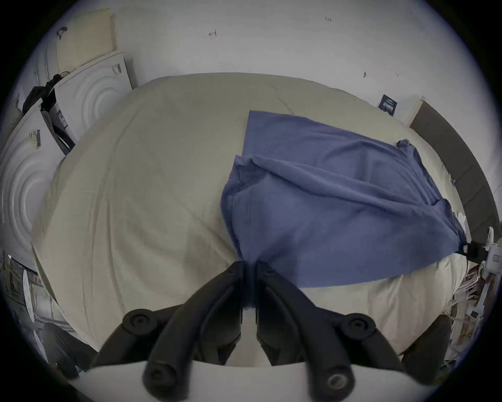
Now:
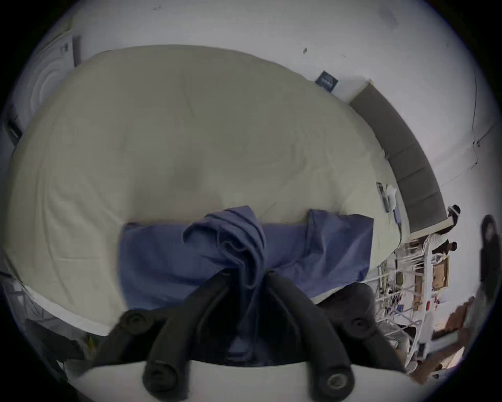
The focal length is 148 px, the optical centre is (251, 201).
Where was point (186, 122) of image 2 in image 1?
[328, 166]
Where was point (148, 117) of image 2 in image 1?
[282, 153]
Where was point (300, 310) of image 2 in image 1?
on the gripper
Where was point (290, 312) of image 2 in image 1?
on the gripper
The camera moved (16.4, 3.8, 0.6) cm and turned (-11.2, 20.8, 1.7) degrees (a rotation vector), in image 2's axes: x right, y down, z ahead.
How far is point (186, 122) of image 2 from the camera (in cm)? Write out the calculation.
Same point in image 1: (328, 166)
Lens distortion: too large to triangulate
Depth ~ 23.8 cm
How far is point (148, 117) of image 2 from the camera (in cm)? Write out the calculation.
Same point in image 1: (282, 153)
Lens distortion: too large to triangulate
Depth ~ 21.2 cm
